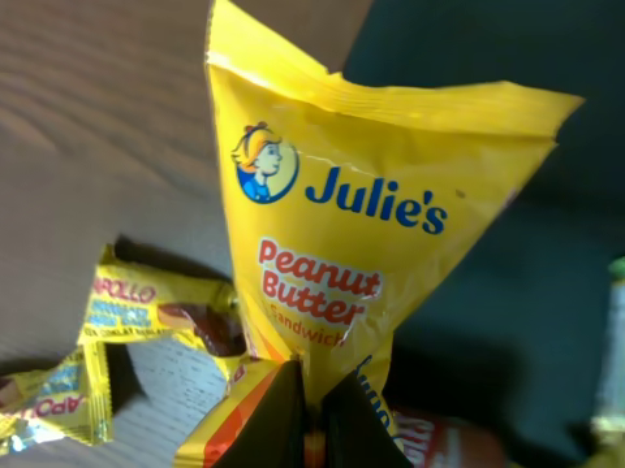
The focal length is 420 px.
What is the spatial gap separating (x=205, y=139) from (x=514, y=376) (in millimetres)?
200

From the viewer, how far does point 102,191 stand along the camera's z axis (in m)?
0.241

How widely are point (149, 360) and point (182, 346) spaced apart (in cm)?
2.4

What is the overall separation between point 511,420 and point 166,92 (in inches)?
9.78

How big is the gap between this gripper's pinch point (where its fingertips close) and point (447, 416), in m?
0.152

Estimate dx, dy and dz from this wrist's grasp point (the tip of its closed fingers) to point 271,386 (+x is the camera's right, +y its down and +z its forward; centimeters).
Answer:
(-0.7, -0.5, -1.5)

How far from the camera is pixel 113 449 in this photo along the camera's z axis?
0.843ft

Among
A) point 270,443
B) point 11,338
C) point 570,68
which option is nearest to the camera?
point 270,443

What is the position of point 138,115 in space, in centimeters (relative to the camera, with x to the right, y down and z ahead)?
(-9.6, -6.6, 23.3)

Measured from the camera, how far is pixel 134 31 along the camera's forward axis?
0.229m

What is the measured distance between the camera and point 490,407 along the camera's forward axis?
0.212m

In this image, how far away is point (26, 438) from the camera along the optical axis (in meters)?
0.229

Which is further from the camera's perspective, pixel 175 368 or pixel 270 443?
pixel 175 368

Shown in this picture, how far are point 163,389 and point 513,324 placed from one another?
19.6 cm

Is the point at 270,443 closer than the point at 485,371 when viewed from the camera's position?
Yes

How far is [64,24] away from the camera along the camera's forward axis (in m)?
0.236

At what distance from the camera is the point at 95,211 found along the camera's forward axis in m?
0.243

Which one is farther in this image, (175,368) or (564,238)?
(175,368)

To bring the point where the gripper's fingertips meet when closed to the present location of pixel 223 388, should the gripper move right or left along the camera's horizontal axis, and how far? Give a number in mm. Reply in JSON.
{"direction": "left", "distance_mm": 50}

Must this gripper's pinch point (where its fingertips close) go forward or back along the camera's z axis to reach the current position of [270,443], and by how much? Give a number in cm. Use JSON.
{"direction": "back", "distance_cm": 3.6}

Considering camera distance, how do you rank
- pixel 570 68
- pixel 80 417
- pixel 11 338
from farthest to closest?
1. pixel 11 338
2. pixel 80 417
3. pixel 570 68

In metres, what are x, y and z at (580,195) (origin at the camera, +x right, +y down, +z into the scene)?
(0.125, -0.018, 0.195)

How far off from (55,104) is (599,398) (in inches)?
12.93

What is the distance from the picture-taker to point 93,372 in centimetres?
23.1

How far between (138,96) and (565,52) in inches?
8.50

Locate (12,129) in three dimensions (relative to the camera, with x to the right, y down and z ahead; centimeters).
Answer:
(-17.8, -6.2, 24.8)

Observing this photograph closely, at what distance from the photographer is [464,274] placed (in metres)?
0.208
